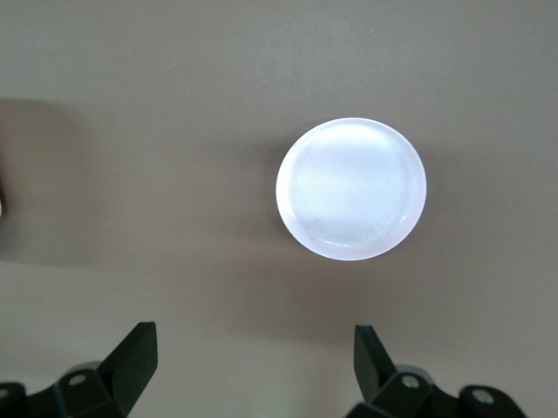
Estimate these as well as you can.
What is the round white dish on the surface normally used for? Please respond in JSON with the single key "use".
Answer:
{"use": "holding or serving food"}
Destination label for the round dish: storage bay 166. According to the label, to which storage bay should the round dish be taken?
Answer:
The round dish should be taken to storage bay 166.
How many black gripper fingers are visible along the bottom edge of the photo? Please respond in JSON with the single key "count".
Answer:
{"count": 2}
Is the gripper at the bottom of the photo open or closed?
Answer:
It is open.
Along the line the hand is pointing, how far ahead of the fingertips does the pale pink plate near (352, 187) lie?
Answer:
10.9 in.
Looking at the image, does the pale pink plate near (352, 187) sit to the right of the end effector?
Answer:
Yes.
